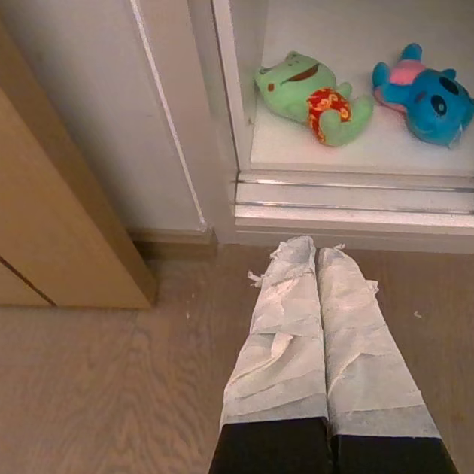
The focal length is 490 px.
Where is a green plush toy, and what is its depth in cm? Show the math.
Pixel: (302, 95)
Endpoints: (266, 67), (362, 129)
Size in pixels = sqrt((362 - 266)^2 + (129 - 67)^2) = 114 px
Real size ≈ 18.1 cm
Distance = focal length * real size / size in pixels = 490 * 18.1 / 114 = 77.8 cm
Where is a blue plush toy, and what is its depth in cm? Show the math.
Pixel: (419, 91)
Endpoints: (395, 64), (462, 130)
Size in pixels = sqrt((462 - 395)^2 + (130 - 64)^2) = 94 px
Real size ≈ 15.1 cm
Distance = focal length * real size / size in pixels = 490 * 15.1 / 94 = 78.7 cm
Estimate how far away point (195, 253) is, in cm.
79.5
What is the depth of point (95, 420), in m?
0.71
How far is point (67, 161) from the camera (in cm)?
46.7
